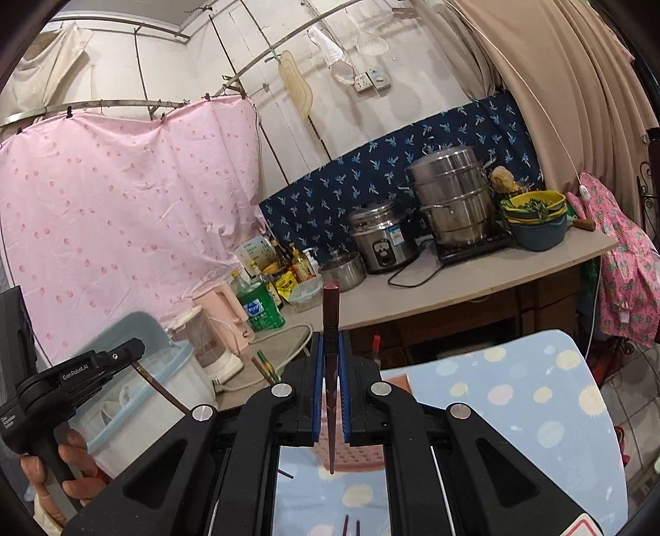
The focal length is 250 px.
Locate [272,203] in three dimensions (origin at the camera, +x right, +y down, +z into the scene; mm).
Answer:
(-322, -406, 1339)

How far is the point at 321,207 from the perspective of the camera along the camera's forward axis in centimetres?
127.2

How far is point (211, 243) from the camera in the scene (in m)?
1.040

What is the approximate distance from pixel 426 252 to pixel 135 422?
111.8cm

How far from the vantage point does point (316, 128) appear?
119.4cm

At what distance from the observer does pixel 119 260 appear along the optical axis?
0.610 metres

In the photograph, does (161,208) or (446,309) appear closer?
(446,309)

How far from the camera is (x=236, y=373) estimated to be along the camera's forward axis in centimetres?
68.9

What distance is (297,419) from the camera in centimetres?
6.8

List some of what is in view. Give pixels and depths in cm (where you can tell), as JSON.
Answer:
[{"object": "steamer pot", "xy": [454, 198], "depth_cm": 71.8}, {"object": "blue dotted tablecloth", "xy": [536, 392], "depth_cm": 28.6}, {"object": "dark red chopstick", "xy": [331, 305]}, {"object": "rice cooker", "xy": [382, 243], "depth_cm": 95.0}]

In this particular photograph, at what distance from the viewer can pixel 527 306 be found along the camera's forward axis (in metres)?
0.678

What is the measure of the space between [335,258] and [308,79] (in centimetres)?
100.3

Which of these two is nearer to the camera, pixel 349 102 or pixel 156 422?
pixel 156 422

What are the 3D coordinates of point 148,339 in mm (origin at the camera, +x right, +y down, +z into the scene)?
(-512, 176, 567)

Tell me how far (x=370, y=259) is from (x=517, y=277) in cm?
57.2

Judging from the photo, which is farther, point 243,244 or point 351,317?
point 243,244

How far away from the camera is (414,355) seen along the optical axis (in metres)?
0.916

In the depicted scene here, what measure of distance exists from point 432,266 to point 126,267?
3.477 ft
